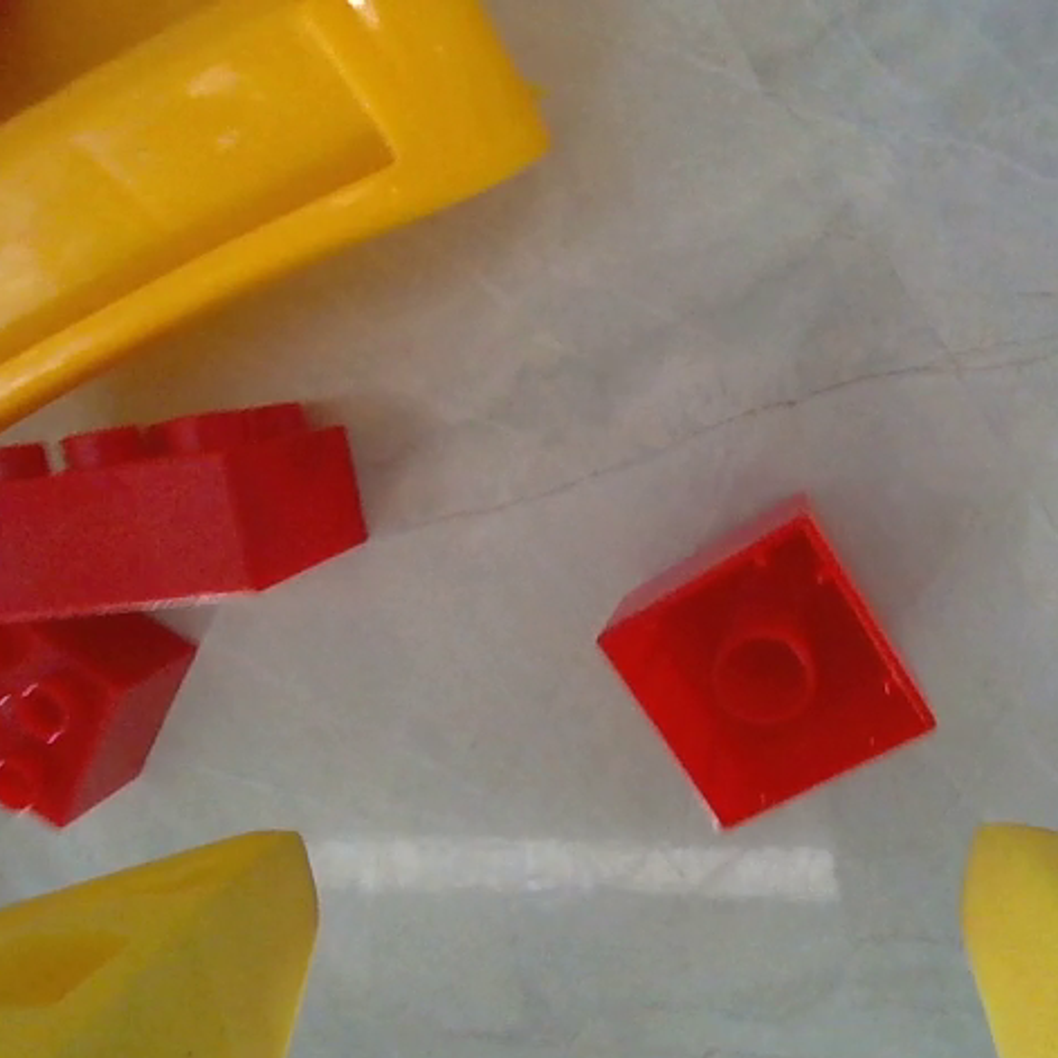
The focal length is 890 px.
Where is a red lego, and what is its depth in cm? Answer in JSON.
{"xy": [753, 652], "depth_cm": 11.5}
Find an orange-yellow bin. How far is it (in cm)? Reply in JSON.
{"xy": [140, 158], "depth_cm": 9.4}
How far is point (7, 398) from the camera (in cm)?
11.3
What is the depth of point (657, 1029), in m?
0.155
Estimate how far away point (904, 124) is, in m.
0.115
